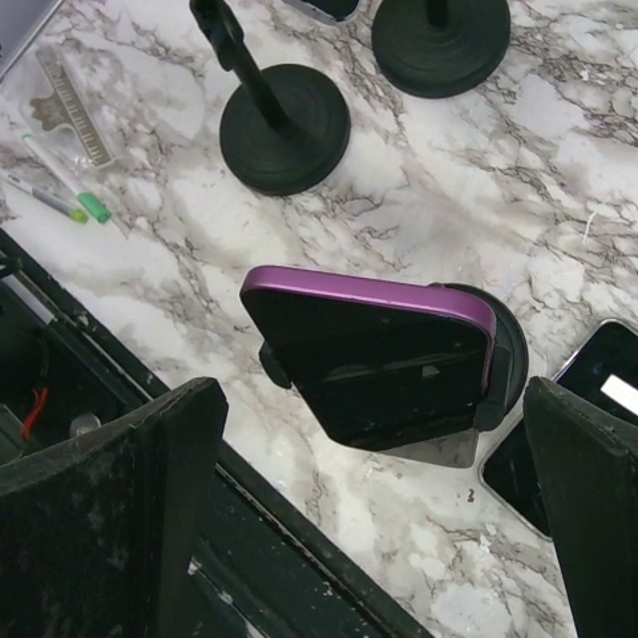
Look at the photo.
How far ahead along the tool axis is the purple phone from the TCP? Use a full sentence. Moving straight along its axis, the tool tip reaches the level of the purple phone after 11 mm.
Please say distance from gripper finger tip until the black phone stand @ <435, 47>. Use a full sentence. The distance from the fingertips to the black phone stand @ <435, 47> is 351 mm.
Tell me if the dark stand @ <285, 129> is further right than the fingers. No.
How much more forward travel do the fingers need to be level with the dark stand @ <285, 129>? Use a full sentence. Measured along the approach axis, the fingertips are short of the dark stand @ <285, 129> by 308 mm.
How much do the fingers need to go left or right to get in line with the purple phone? Use a full sentence. The left/right displacement of the purple phone relative to the tool tip is 4 mm right.
